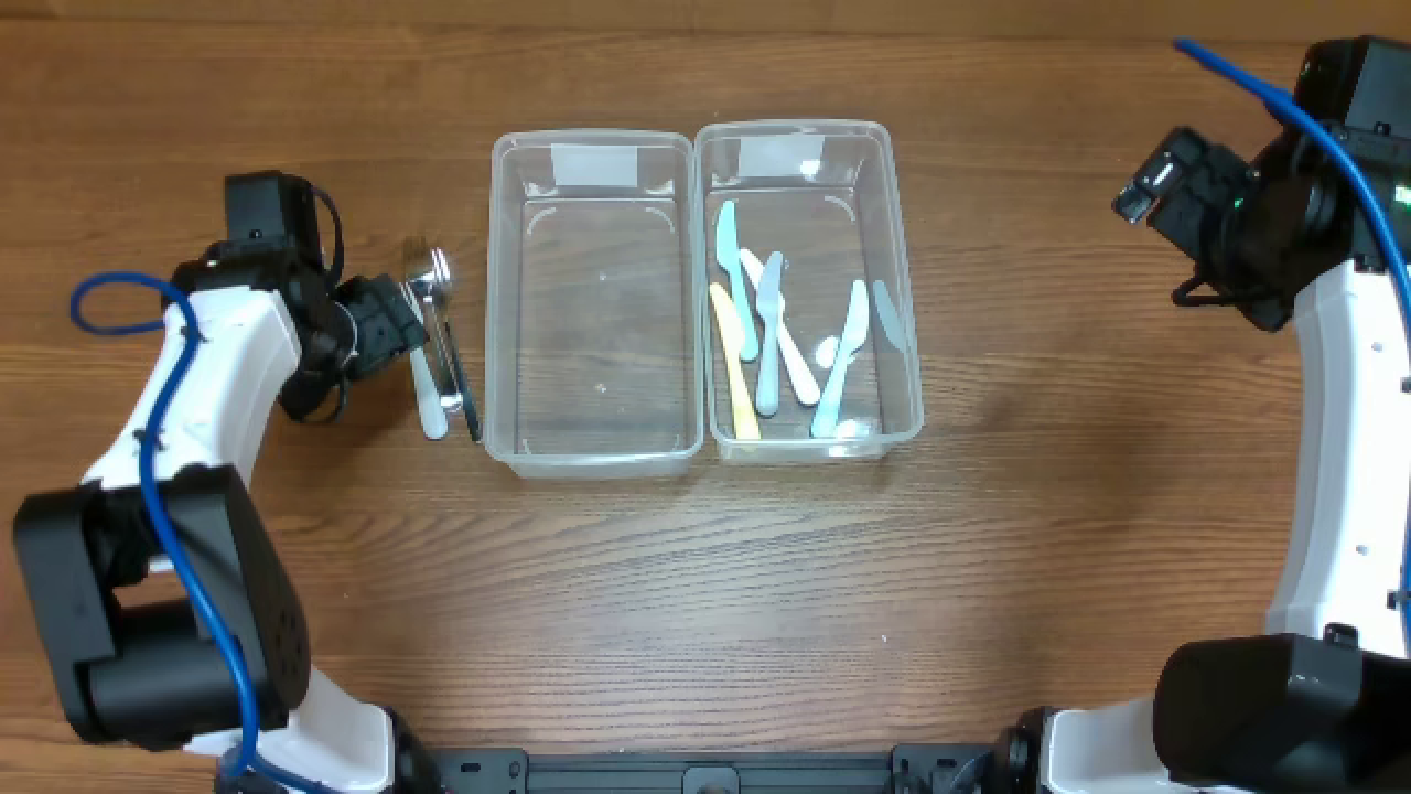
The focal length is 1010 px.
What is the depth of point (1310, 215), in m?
0.484
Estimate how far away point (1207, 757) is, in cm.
45.7
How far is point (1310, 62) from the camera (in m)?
0.554
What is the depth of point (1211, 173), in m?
0.644
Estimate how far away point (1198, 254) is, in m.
0.653
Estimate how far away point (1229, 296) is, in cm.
67.0
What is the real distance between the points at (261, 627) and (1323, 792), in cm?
48.9
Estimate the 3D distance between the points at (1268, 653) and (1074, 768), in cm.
25.9
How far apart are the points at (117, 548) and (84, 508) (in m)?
0.034
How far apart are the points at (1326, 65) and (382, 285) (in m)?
0.666
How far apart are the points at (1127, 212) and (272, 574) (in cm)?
56.8
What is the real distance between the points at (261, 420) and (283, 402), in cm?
27.2
